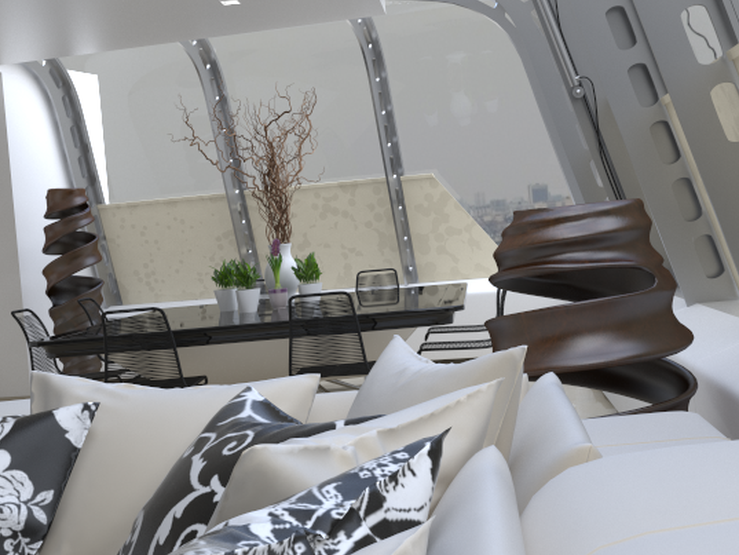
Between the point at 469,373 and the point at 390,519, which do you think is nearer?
the point at 390,519

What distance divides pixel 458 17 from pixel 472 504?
931cm

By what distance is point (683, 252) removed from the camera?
580 centimetres

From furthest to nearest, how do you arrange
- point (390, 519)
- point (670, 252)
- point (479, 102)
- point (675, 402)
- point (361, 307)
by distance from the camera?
point (479, 102) > point (361, 307) > point (670, 252) > point (675, 402) > point (390, 519)

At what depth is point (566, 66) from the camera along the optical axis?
719 cm

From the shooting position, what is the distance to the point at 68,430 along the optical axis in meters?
2.40

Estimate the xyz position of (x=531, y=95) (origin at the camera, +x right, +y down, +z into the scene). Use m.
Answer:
(1.42, -1.59, 10.56)

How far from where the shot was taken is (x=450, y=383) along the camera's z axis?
2.12 m

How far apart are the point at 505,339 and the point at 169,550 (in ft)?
5.84

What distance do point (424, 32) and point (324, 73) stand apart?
1.04 meters

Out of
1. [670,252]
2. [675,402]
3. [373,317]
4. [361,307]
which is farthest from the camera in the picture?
[361,307]

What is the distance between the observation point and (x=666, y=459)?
1630 mm

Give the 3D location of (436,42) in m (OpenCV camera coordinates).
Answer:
(0.59, -2.06, 10.61)

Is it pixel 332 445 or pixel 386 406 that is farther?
pixel 386 406

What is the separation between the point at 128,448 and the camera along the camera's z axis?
7.91 ft

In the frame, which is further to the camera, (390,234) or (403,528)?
(390,234)

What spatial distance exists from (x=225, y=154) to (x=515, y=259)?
807 cm

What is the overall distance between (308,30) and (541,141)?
2268 millimetres

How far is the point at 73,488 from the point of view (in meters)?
2.40

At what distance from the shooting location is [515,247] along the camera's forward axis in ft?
11.7

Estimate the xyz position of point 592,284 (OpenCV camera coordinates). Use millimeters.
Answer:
(731, 23, 3956)

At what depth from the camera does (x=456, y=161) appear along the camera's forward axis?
1097cm

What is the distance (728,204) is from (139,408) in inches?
100
